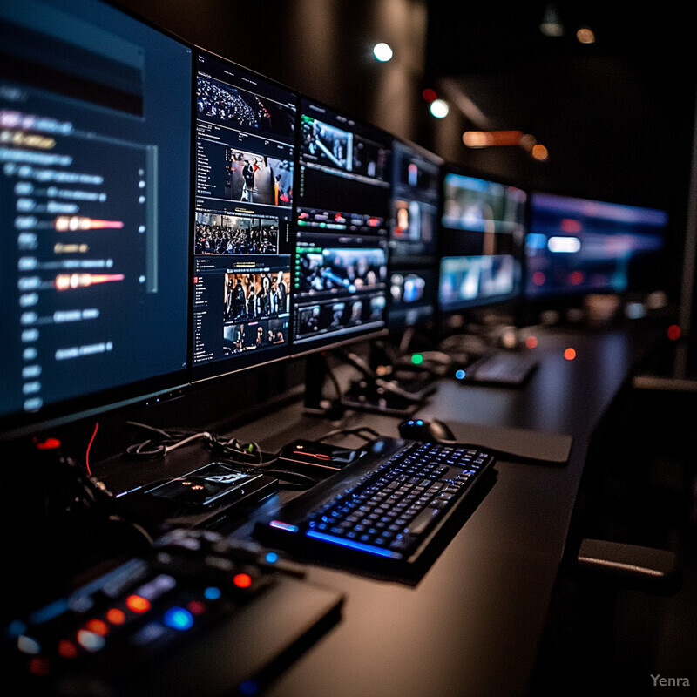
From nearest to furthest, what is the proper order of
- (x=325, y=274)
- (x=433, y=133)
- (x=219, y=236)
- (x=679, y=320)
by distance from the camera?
1. (x=219, y=236)
2. (x=325, y=274)
3. (x=433, y=133)
4. (x=679, y=320)

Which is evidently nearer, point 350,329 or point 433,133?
point 350,329

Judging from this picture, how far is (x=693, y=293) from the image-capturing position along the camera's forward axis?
14.1ft

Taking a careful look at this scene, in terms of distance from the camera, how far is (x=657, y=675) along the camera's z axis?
1.60 metres

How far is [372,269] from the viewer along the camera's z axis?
5.51 feet

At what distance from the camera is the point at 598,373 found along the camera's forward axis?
217cm

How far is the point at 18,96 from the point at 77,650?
1.67 ft

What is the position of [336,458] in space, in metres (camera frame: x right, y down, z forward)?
(-0.02, 0.19, 1.15)

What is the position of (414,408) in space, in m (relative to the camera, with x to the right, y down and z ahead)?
(0.15, 0.14, 1.58)

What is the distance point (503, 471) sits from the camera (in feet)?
3.82

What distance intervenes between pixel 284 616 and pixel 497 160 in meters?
4.13

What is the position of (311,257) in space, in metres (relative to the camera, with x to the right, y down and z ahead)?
(-0.07, -0.18, 1.37)

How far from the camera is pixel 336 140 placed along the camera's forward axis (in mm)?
1433

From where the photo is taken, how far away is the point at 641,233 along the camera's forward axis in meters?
3.97

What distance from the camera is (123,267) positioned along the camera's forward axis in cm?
83

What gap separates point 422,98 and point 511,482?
2316mm

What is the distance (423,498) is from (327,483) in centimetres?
14

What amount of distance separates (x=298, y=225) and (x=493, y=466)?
58cm

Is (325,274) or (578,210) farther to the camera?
(578,210)

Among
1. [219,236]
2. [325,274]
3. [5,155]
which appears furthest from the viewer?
[325,274]

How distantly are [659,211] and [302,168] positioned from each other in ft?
11.0

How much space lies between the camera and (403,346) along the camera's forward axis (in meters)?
2.32

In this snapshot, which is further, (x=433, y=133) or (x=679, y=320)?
(x=679, y=320)
